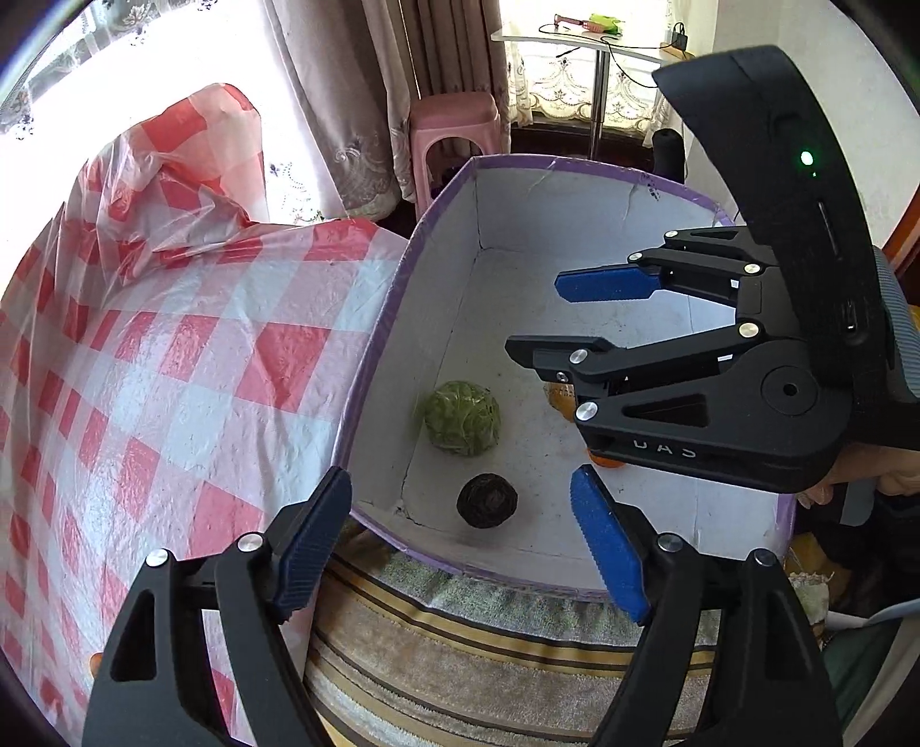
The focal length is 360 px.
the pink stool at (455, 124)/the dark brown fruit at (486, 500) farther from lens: pink stool
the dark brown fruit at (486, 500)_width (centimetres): 4.1
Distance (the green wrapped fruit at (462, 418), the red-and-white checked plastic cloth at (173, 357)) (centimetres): 23.9
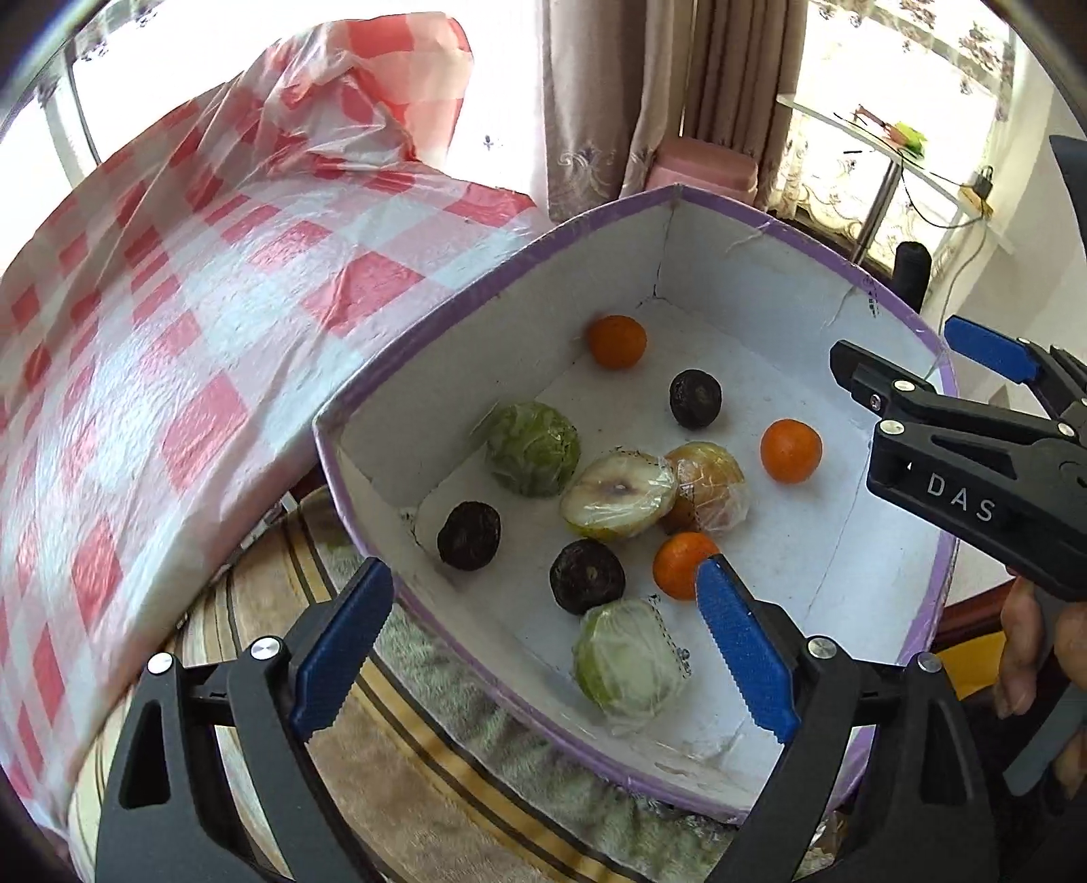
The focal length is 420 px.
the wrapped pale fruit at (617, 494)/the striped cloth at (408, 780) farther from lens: wrapped pale fruit
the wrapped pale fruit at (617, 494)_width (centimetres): 6.5
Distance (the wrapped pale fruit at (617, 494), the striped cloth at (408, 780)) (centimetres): 17.2
